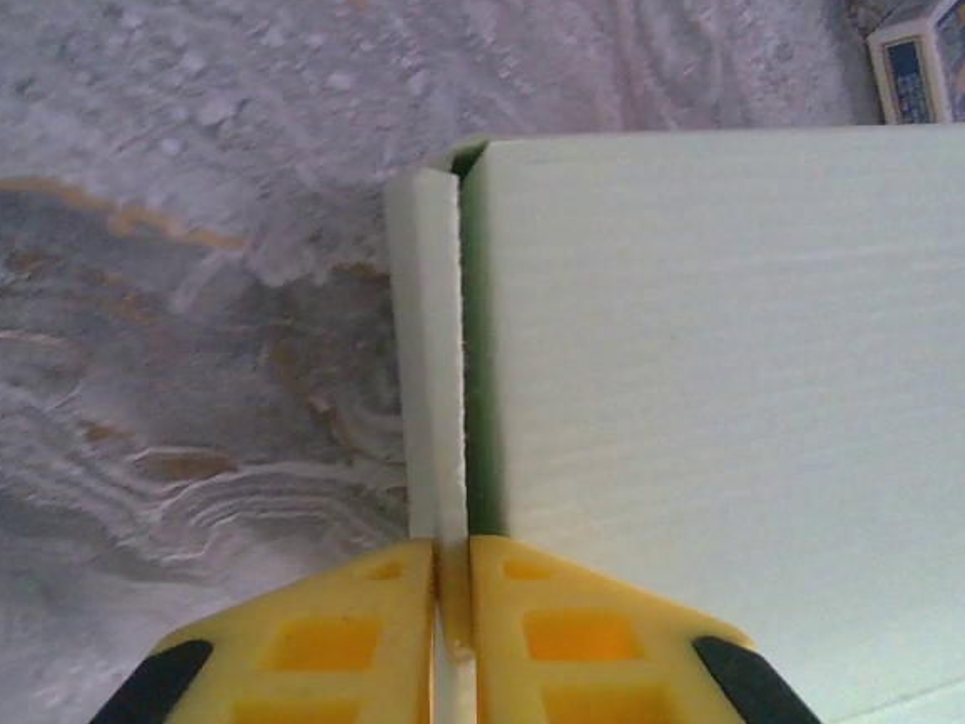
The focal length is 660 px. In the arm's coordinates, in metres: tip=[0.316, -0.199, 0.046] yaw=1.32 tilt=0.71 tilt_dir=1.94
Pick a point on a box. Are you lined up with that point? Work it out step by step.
Box: at (919, 49)
Spot straight below the gripper: (345, 510)
Error right in the picture ≈ 0.189 m
Error up in the picture ≈ 0.115 m
Picture right, in the arm's axes = (cos(yaw), sin(yaw)) = (cos(1.32), sin(1.32)) = (0.248, 0.969)
Picture up, in the arm's axes = (-sin(yaw), cos(yaw)) = (-0.969, 0.248)
Move = error right × picture right + error up × picture up = 0.189 × (0.248, 0.969) + 0.115 × (-0.969, 0.248) = (-0.065, 0.212) m
New position = tip + move = (0.316, -0.199) + (-0.065, 0.212) = (0.251, 0.013) m
Distance to move = √((-0.065)² + 0.212²) = 0.222 m
Lined up (within 0.02 m)? 0.222 ≥ 0.02, so no
